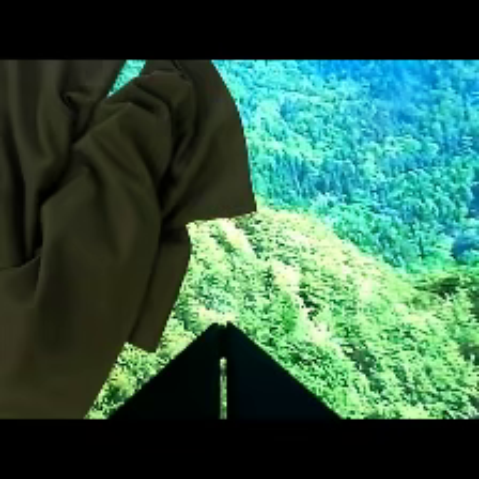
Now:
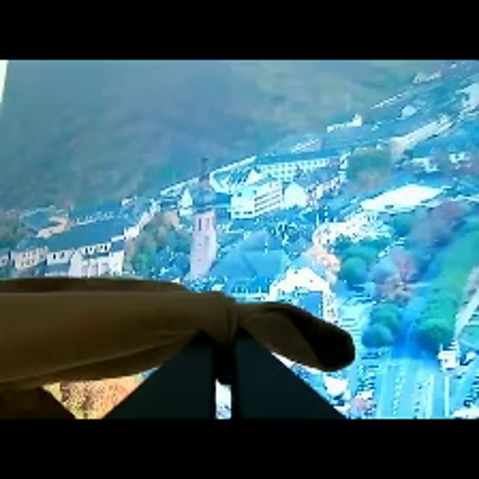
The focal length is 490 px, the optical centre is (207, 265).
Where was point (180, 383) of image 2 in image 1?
on the gripper
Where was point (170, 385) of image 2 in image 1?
on the gripper
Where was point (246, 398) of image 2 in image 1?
on the gripper
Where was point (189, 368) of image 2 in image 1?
on the gripper
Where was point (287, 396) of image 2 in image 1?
on the gripper
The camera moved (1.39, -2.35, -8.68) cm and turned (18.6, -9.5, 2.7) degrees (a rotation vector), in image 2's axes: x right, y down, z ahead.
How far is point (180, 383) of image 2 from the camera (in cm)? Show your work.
Same point in image 1: it moves with the camera, so can't triangulate
Depth ≈ 11.7 cm
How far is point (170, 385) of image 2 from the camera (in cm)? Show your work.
Same point in image 1: it moves with the camera, so can't triangulate
Depth ≈ 11.6 cm
